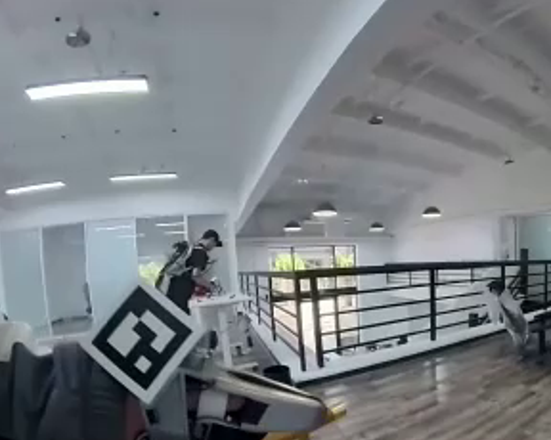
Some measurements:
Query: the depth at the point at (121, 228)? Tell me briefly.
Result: Estimated at 6.21 m.
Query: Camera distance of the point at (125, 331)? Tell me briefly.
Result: 0.19 m from the camera.
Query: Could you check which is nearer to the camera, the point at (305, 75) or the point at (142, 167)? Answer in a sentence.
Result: The point at (305, 75) sits closer.
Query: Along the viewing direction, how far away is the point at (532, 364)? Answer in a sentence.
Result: Its depth is about 1.70 m.
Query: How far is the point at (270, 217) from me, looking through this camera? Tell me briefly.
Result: 6.37 m from the camera.
